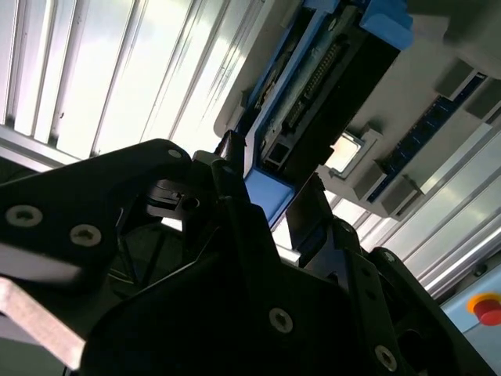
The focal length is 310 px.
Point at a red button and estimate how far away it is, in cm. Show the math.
Pixel: (488, 309)
Edge pixels: (487, 299), (487, 325)
Size in pixels = 325 - 299 = 26 px
True size ≈ 2.8 cm
Distance = focal length · true size / size in pixels = 310 · 2.8 / 26 = 33.4 cm
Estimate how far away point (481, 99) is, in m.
0.25
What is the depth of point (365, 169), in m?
0.29
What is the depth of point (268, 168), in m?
0.13
